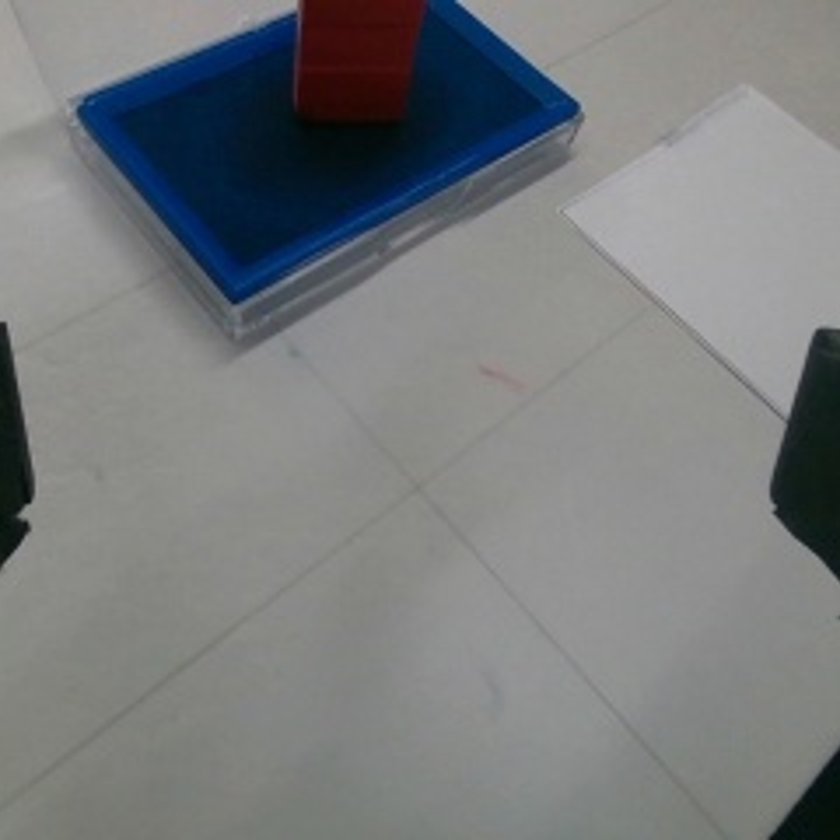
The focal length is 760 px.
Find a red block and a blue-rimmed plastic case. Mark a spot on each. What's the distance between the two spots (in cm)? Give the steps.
Red block: pixel (330, 89), depth ≈ 21.8 cm
Blue-rimmed plastic case: pixel (281, 201), depth ≈ 21.2 cm
Gap in the image plane ≈ 3.7 cm
Depth gap = 21.8 - 21.2 = 0.6 cm
Distance = √(gap in the image plane² + depth gap²) = √(3.7² + 0.6²) = 3.7 cm
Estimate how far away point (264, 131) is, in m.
0.223
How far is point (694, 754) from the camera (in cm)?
16.9
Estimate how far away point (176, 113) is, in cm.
22.3
